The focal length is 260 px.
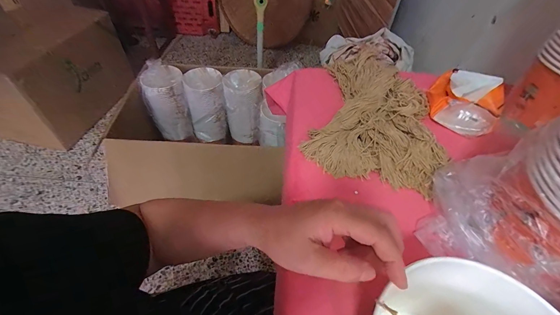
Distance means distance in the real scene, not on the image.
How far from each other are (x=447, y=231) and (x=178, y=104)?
109.0 centimetres

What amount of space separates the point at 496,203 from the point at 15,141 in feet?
6.611

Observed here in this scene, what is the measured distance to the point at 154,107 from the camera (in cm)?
116.7

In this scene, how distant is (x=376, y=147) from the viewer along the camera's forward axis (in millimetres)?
443

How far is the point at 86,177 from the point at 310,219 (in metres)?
1.495

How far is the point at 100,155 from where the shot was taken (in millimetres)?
1405

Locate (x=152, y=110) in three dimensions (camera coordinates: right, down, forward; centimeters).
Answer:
(-56.9, -21.1, 118.2)

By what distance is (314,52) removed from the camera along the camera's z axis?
2.231 m

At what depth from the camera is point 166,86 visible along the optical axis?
3.589ft

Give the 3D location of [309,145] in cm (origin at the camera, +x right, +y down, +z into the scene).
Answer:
(5.3, -2.1, 46.6)

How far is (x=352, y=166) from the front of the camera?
441 millimetres

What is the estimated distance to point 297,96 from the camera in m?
0.682

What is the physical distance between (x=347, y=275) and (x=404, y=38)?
147.6cm

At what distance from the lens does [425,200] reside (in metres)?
0.420

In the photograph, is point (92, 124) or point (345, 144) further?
point (92, 124)

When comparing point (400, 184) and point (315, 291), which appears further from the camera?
point (400, 184)

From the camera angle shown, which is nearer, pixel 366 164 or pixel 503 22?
pixel 366 164

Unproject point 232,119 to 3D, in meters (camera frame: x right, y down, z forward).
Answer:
(-0.219, -0.176, 1.211)

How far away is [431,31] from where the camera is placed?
1.315 meters

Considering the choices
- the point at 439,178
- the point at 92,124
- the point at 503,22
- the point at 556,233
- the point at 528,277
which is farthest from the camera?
the point at 92,124

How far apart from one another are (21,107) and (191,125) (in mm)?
815

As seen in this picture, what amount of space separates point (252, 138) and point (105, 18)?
1130 millimetres

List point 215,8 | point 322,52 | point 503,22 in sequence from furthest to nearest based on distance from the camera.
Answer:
point 215,8 > point 322,52 > point 503,22
